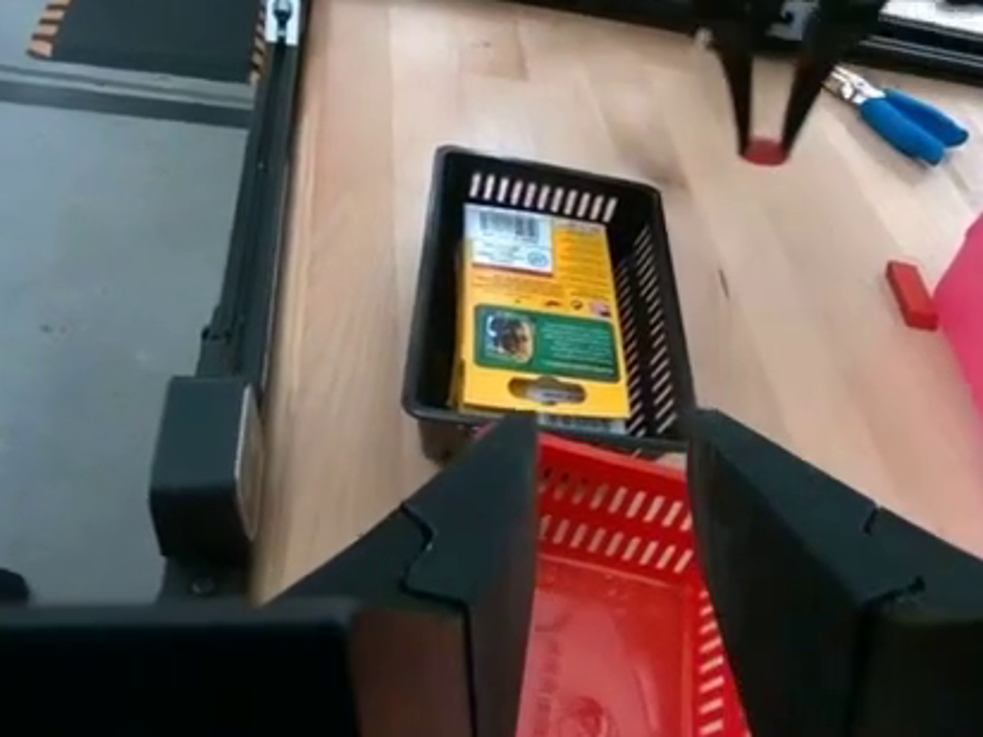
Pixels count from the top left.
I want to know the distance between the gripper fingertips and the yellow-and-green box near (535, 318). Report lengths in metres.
0.229 metres.

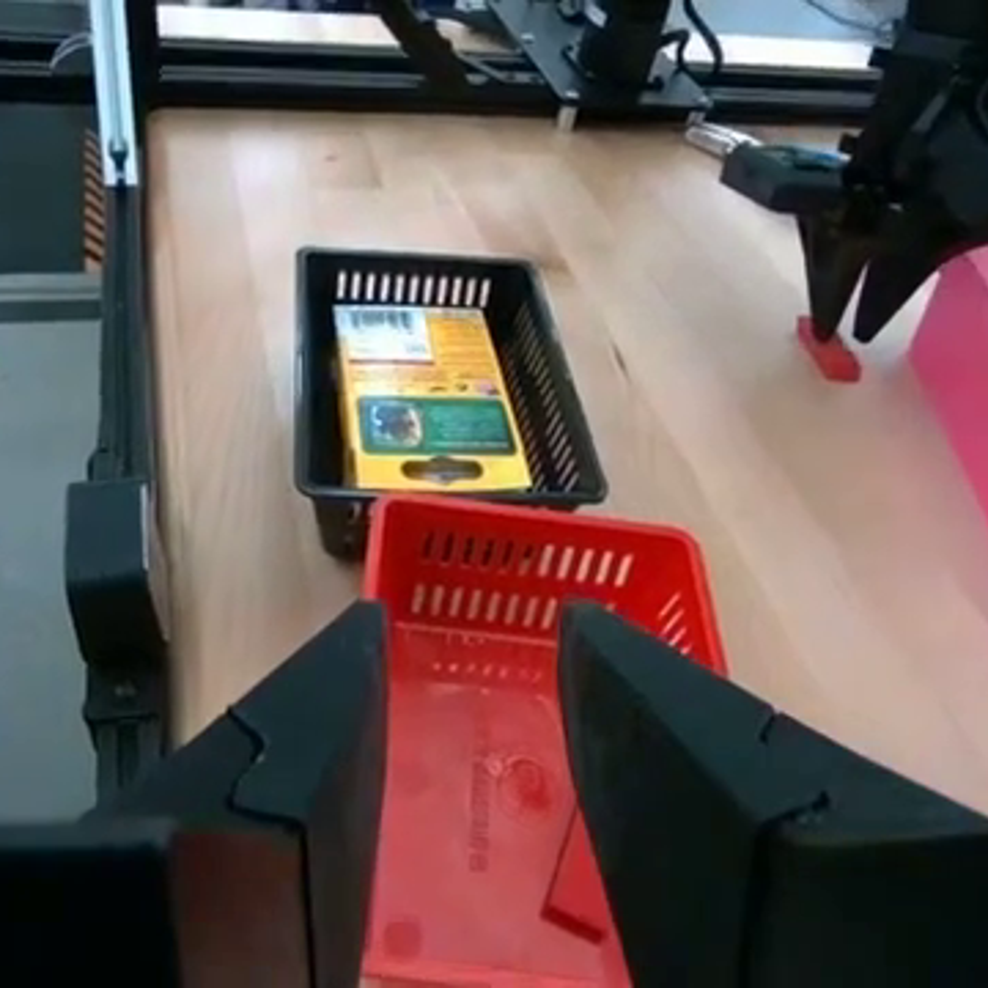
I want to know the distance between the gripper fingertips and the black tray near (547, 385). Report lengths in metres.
0.281 metres.

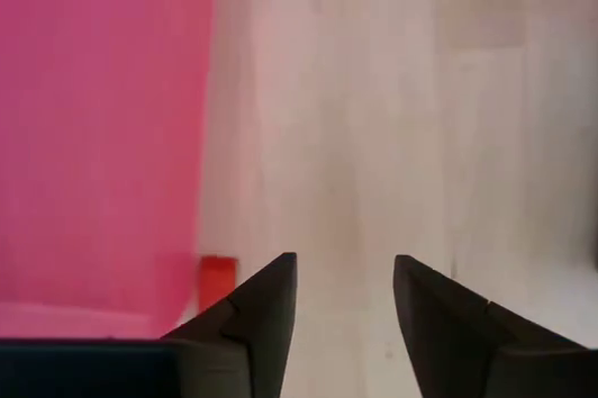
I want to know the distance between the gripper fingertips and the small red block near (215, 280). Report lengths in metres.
0.117 metres.

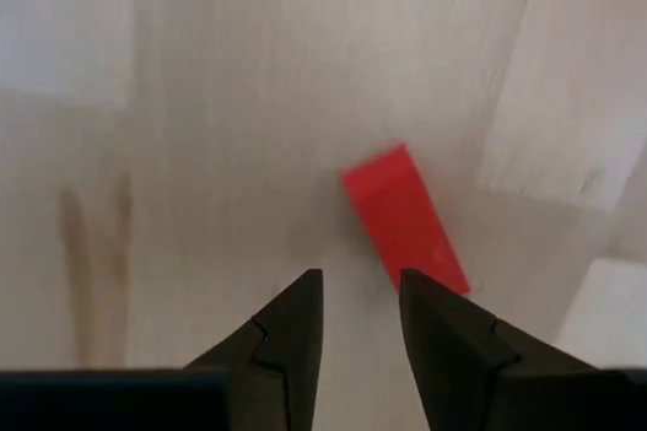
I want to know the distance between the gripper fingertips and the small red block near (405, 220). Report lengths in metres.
0.021 metres.

